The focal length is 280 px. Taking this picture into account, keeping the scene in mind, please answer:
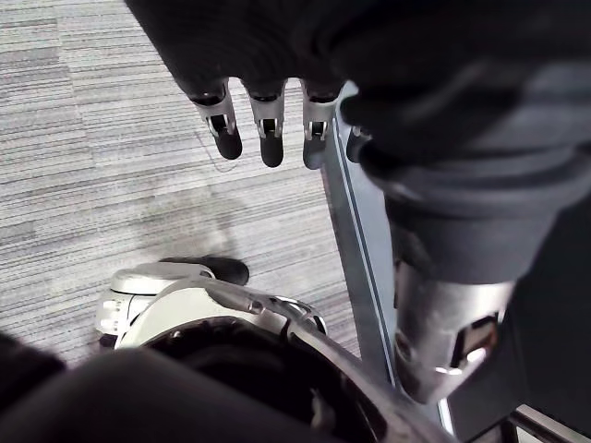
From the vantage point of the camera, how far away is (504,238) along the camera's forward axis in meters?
0.07

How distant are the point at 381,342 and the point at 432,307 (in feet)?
1.77

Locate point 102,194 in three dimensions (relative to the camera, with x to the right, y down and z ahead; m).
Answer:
(-0.382, -0.070, 0.538)

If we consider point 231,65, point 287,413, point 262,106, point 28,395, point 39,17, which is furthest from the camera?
point 39,17

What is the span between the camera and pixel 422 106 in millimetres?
54

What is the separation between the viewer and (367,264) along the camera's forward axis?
54.8cm

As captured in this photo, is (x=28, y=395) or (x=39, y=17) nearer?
(x=28, y=395)

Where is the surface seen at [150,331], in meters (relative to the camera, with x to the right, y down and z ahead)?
(-0.095, 0.062, 0.175)

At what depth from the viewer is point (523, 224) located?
6.3 centimetres

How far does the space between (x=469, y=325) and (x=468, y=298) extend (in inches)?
0.43

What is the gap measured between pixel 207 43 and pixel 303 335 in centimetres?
12.3

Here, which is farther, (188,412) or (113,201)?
(113,201)

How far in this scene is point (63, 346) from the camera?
51.8 centimetres

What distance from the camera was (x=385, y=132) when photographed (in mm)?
63

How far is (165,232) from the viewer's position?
0.57m

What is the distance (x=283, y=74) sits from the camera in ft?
0.30

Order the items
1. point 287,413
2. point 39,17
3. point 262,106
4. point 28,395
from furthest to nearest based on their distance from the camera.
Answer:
point 39,17
point 262,106
point 287,413
point 28,395

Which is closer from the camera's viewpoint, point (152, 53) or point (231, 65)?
point (231, 65)

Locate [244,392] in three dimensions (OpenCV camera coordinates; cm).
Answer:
(-2.8, 7.7, 13.5)

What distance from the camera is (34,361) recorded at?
7.2 centimetres

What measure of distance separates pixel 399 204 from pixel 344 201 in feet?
1.64

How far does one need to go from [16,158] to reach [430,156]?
70.8 cm

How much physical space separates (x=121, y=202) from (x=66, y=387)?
1.867 ft
